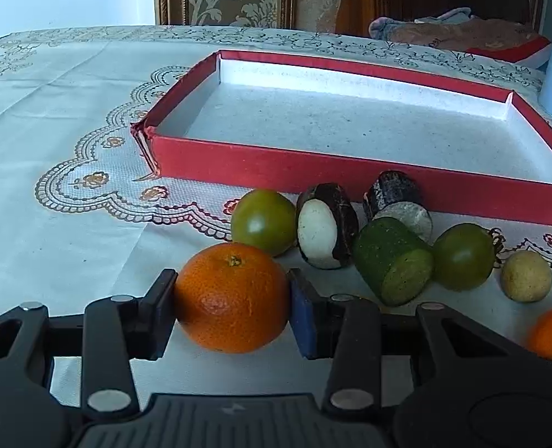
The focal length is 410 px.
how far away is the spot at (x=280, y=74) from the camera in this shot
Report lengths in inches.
15.2in

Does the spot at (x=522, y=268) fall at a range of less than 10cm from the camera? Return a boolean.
false

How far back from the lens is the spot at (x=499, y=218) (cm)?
25.0cm

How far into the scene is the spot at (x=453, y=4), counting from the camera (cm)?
144.4cm

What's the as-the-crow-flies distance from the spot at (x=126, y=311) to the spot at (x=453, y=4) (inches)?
71.4in

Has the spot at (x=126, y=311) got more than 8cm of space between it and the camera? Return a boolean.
true

